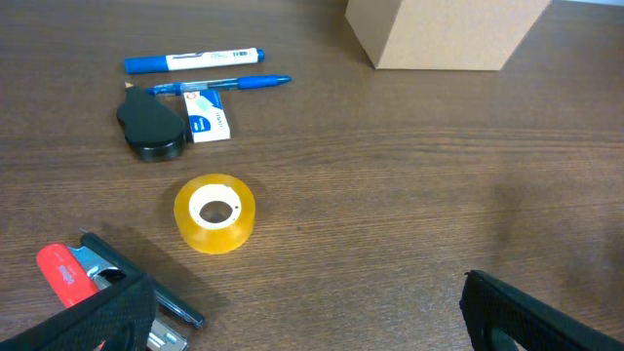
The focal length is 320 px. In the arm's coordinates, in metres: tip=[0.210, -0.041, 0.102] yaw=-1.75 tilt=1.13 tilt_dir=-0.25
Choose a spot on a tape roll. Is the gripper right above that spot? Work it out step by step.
Tape roll: at (213, 238)
Where the gripper would land: below the image
Error right in the image ≈ -0.048 m
Error up in the image ≈ 0.063 m
Image right, in the arm's axes = (cos(yaw), sin(yaw)) = (cos(-1.75), sin(-1.75)) = (-0.178, -0.984)
Image up, in the arm's axes = (-sin(yaw), cos(yaw)) = (0.984, -0.178)
Move = error right · image right + error up · image up = -0.048 · (-0.178, -0.984) + 0.063 · (0.984, -0.178) = (0.071, 0.036) m
Target = tip + move = (0.210, -0.041) + (0.071, 0.036) = (0.281, -0.005) m
Distance to move = √(0.071² + 0.036²) = 0.080 m
Lined up (within 0.02 m)? 0.080 ≥ 0.02, so no
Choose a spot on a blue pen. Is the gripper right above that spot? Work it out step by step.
Blue pen: at (256, 82)
Where the gripper would land: below the image
Error right in the image ≈ -0.041 m
Error up in the image ≈ 0.241 m
Image right, in the arm's axes = (cos(yaw), sin(yaw)) = (cos(-1.75), sin(-1.75)) = (-0.178, -0.984)
Image up, in the arm's axes = (-sin(yaw), cos(yaw)) = (0.984, -0.178)
Move = error right · image right + error up · image up = -0.041 · (-0.178, -0.984) + 0.241 · (0.984, -0.178) = (0.244, -0.003) m
Target = tip + move = (0.210, -0.041) + (0.244, -0.003) = (0.454, -0.044) m
Distance to move = √(0.244² + (-0.003)²) = 0.244 m
Lined up (within 0.02 m)? 0.244 ≥ 0.02, so no
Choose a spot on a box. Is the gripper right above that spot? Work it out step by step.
Box: at (419, 34)
Where the gripper would land: below the image
Error right in the image ≈ 0.133 m
Error up in the image ≈ 0.318 m
Image right, in the arm's axes = (cos(yaw), sin(yaw)) = (cos(-1.75), sin(-1.75)) = (-0.178, -0.984)
Image up, in the arm's axes = (-sin(yaw), cos(yaw)) = (0.984, -0.178)
Move = error right · image right + error up · image up = 0.133 · (-0.178, -0.984) + 0.318 · (0.984, -0.178) = (0.289, -0.187) m
Target = tip + move = (0.210, -0.041) + (0.289, -0.187) = (0.499, -0.228) m
Distance to move = √(0.289² + (-0.187)²) = 0.344 m
Lined up (within 0.02 m)? 0.344 ≥ 0.02, so no
